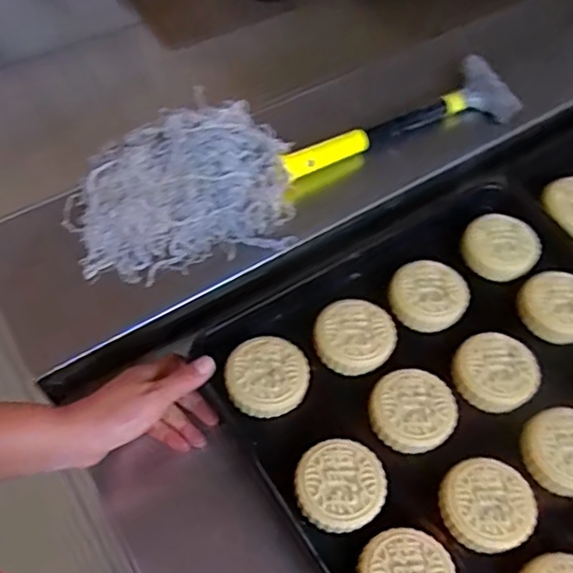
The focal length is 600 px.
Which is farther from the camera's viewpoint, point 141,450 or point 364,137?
point 364,137

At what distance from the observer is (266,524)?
0.50 metres

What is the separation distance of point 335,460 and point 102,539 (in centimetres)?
89.3

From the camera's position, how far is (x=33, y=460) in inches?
16.46

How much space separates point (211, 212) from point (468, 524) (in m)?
0.35

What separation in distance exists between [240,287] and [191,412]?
0.13 metres

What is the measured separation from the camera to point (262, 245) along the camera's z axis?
0.59 metres

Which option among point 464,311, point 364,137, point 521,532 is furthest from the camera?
point 364,137

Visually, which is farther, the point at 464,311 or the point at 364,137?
the point at 364,137

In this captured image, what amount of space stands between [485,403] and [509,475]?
0.228ft

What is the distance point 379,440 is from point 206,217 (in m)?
0.26

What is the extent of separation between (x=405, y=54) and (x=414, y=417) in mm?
457

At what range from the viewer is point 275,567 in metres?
0.49

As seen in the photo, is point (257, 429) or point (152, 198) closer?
point (257, 429)

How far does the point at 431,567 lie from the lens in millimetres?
451

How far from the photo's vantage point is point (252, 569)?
0.48m

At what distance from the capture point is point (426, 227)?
643 millimetres

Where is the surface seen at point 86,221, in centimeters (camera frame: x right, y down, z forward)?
(-19.3, -6.3, 57.6)

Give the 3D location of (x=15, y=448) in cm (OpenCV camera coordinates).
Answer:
(-18.8, 11.2, 40.8)

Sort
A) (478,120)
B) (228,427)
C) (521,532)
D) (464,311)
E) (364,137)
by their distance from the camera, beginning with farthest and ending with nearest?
(478,120) > (364,137) > (464,311) > (228,427) > (521,532)

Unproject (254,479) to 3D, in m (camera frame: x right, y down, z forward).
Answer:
(-0.027, 0.164, 0.505)

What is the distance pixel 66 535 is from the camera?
117.1 cm

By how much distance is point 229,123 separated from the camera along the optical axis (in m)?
0.60
